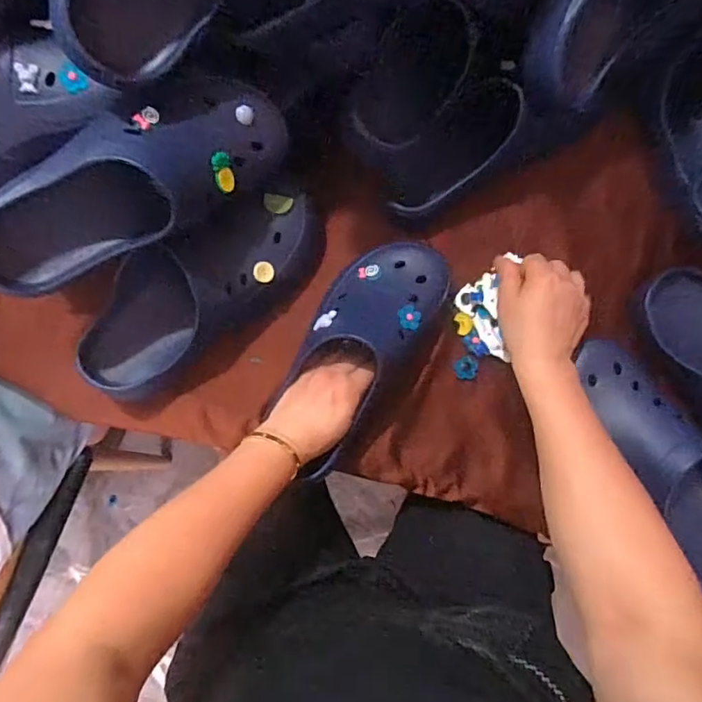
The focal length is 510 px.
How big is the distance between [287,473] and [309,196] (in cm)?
28.3

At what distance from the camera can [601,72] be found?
49.9 centimetres

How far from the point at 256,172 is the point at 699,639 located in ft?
1.638

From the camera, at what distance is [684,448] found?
1.429 feet

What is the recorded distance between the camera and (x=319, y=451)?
0.478 meters

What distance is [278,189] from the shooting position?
522 millimetres

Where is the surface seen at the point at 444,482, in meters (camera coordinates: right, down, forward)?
(0.097, 0.138, 0.532)

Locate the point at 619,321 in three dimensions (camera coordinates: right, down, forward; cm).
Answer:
(30.6, -3.4, 57.9)

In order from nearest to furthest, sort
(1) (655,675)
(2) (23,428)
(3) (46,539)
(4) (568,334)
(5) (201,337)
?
(1) (655,675), (4) (568,334), (5) (201,337), (2) (23,428), (3) (46,539)

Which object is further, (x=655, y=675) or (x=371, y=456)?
(x=371, y=456)

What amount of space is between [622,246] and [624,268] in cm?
2.5

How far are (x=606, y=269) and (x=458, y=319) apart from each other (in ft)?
0.619

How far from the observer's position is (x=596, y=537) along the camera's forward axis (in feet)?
1.178

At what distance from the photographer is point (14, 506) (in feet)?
2.176

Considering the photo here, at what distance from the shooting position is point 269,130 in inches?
19.41

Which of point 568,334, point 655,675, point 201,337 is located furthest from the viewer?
point 201,337

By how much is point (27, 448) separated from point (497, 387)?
582 millimetres

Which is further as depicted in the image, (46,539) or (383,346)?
(46,539)

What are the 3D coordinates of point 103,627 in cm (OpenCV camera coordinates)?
(-15.0, 16.8, 31.0)

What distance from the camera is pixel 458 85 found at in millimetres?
520

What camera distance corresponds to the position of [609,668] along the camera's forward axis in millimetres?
317

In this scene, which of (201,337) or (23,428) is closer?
(201,337)

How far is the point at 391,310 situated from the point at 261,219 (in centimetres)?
15.9
